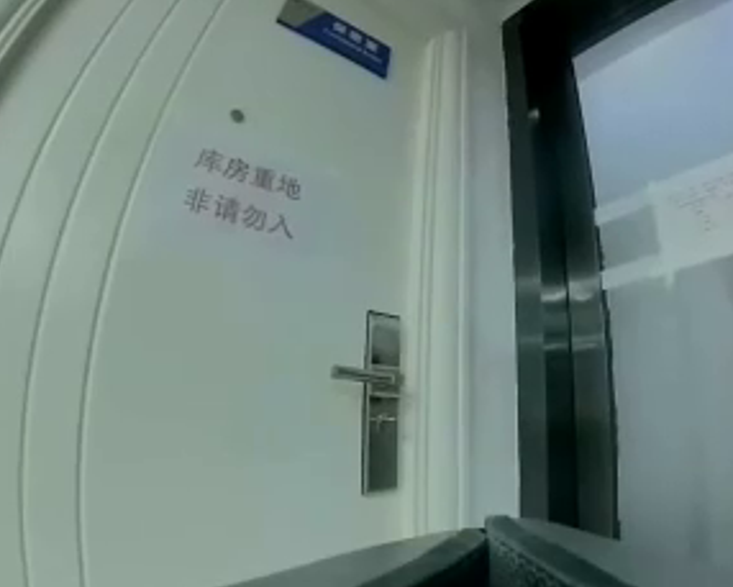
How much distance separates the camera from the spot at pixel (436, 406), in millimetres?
The spot at pixel (436, 406) sits about 708 mm away.
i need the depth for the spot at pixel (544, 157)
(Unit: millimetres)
Close to 1035 mm.
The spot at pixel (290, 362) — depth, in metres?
About 0.654 m.
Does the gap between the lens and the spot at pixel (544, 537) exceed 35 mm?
Yes
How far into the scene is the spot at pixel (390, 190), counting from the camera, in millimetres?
Close to 854 mm.
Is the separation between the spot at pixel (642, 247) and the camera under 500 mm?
No
